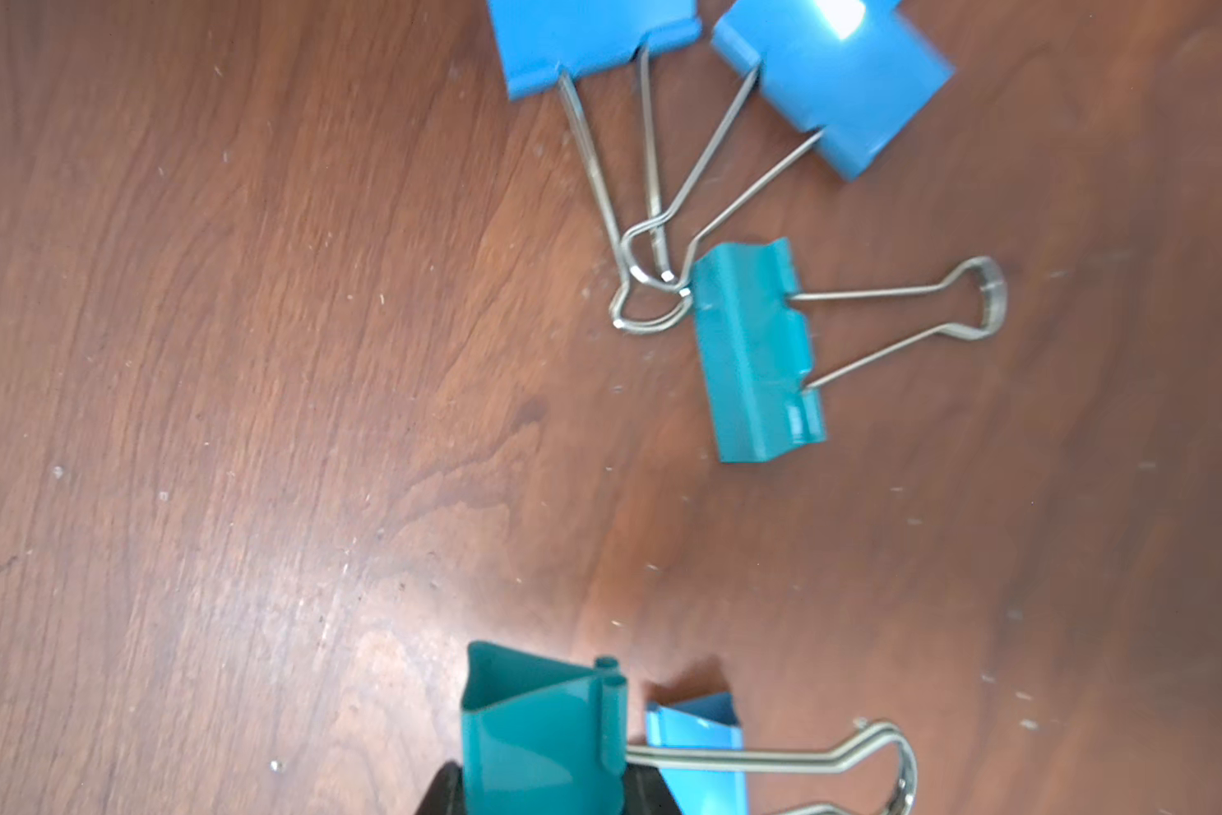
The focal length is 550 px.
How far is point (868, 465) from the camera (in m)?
0.159
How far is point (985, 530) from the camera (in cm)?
16.1
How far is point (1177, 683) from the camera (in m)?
0.164
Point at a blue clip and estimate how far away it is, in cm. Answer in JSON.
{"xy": [848, 69], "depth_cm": 13.8}
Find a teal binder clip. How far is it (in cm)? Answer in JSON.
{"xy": [754, 346], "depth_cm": 14.0}
